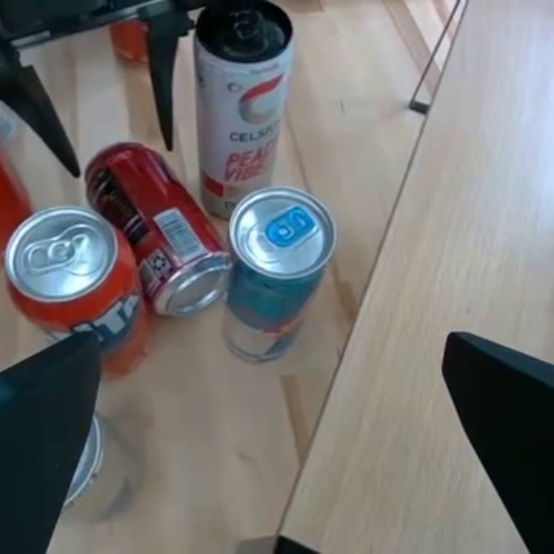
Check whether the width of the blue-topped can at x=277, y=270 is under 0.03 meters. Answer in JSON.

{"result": false}

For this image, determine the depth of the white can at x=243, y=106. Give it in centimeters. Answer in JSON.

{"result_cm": 29.0}

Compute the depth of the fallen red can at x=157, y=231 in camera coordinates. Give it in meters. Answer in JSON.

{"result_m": 0.318}

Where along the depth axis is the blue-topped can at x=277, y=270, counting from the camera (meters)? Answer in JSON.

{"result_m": 0.235}

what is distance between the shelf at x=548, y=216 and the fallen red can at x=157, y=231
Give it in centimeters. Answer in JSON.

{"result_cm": 21.5}

